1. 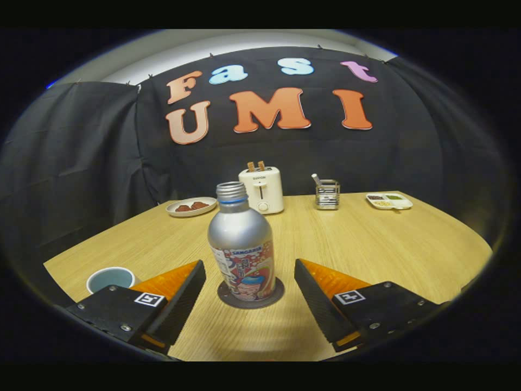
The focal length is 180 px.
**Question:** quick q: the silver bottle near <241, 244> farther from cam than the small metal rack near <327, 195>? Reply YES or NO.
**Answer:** NO

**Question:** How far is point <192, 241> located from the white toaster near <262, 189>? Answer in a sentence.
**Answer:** From point <192, 241> to the white toaster near <262, 189> it is 30.0 centimeters.

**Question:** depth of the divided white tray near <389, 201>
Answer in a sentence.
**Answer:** The depth of the divided white tray near <389, 201> is 50.5 centimeters.

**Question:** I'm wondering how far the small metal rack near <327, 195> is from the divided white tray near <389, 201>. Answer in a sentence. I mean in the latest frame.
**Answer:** A string stretched from the divided white tray near <389, 201> to the small metal rack near <327, 195> would measure 25.3 centimeters.

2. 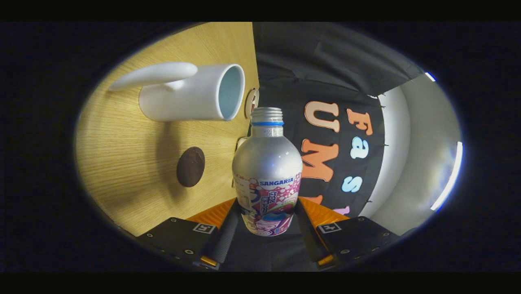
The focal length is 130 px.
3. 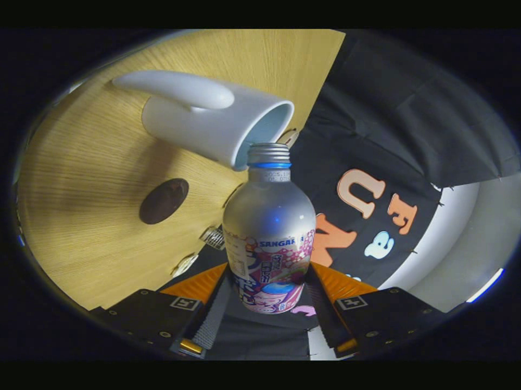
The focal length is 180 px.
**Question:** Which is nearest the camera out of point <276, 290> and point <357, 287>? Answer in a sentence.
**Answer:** In the comparison between point <276, 290> and point <357, 287>, the closer to the camera is point <357, 287>.

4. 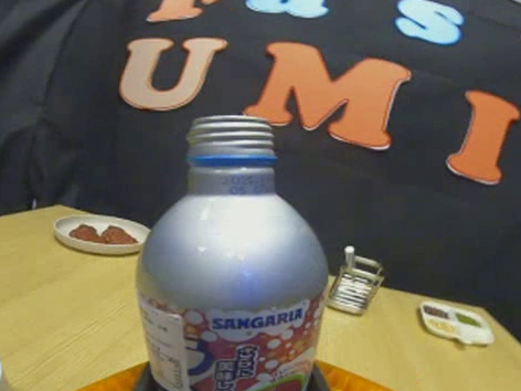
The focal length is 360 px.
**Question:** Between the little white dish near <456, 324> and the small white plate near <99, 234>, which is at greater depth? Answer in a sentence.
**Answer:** Of the little white dish near <456, 324> and the small white plate near <99, 234>, the one sitting further away is the small white plate.

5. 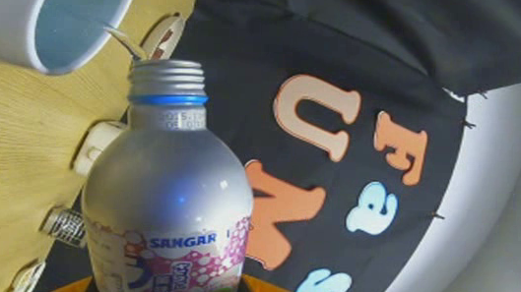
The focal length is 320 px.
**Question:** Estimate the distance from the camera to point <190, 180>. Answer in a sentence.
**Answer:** Seen from the camera, point <190, 180> lies at a depth of 10.0 centimeters.

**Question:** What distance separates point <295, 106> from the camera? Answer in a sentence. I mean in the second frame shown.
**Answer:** Point <295, 106> appears at a camera distance of 78.9 centimeters.

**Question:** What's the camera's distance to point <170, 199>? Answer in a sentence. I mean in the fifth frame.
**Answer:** Judging by eye, point <170, 199> is 9.6 centimeters from the camera.

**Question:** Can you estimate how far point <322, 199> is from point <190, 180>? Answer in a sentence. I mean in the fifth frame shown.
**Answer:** distance from point <190, 180> to point <322, 199> is roughly 83.5 centimeters

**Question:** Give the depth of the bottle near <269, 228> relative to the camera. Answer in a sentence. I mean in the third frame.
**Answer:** The camera sees the bottle near <269, 228> at a depth of 10.0 centimeters.

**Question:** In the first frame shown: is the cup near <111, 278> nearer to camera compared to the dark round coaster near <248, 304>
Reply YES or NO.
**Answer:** YES

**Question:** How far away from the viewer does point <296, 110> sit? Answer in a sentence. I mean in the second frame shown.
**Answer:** Point <296, 110> lies at roughly 79.1 centimeters from the camera.

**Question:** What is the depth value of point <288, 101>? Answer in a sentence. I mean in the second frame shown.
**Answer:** Judging by eye, point <288, 101> is 78.6 centimeters from the camera.

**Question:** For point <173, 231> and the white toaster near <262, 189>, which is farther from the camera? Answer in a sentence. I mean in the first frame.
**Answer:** Of point <173, 231> and the white toaster near <262, 189>, the camera is farther from the white toaster near <262, 189>.

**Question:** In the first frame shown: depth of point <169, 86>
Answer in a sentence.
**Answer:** The depth at point <169, 86> is 81.9 centimeters.

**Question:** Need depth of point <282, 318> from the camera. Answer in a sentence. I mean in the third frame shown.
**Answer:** Looking through the camera, point <282, 318> is about 72.0 centimeters away.

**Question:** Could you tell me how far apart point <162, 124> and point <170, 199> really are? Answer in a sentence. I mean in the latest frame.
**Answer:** The Euclidean distance from point <162, 124> to point <170, 199> measures 3.0 centimeters.

